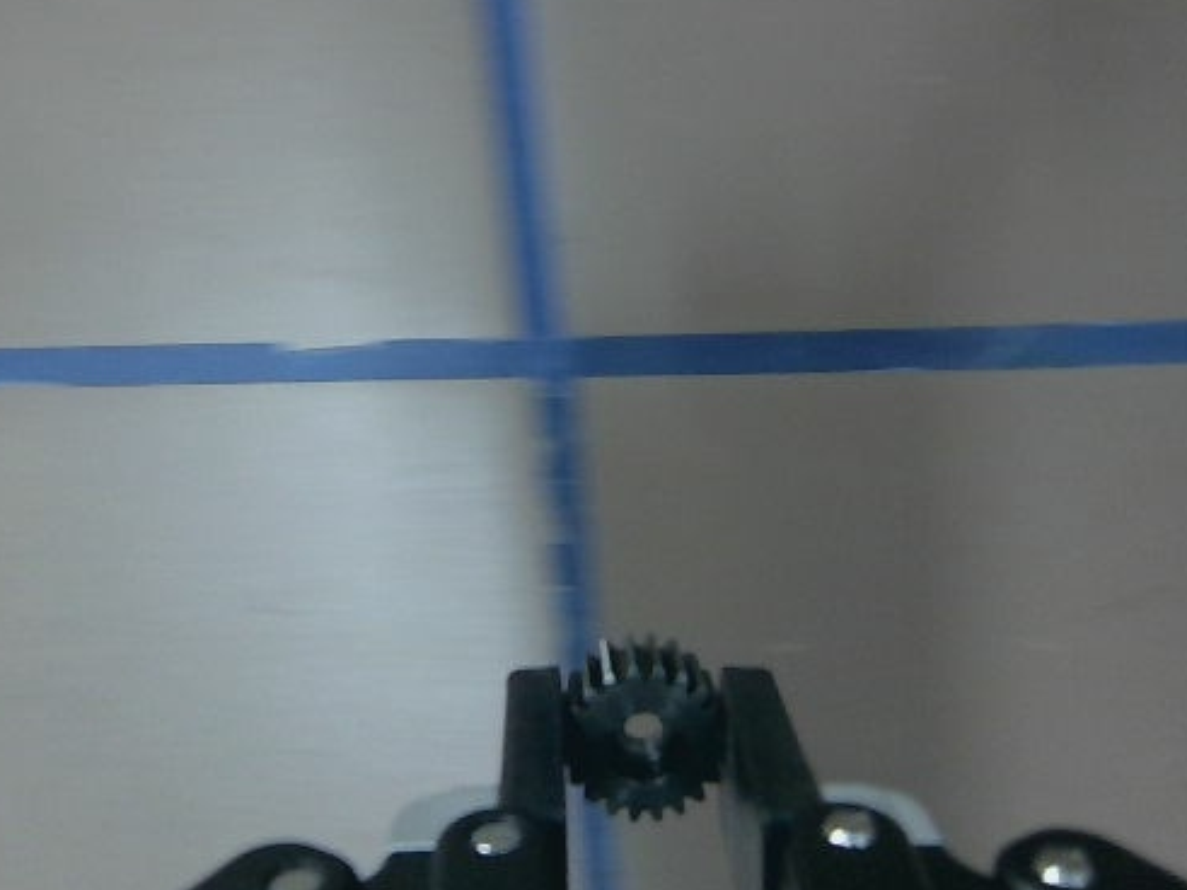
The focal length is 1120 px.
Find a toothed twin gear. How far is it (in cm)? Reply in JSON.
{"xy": [646, 731], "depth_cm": 15.0}
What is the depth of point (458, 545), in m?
0.297
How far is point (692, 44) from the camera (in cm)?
25.9
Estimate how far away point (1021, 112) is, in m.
0.251
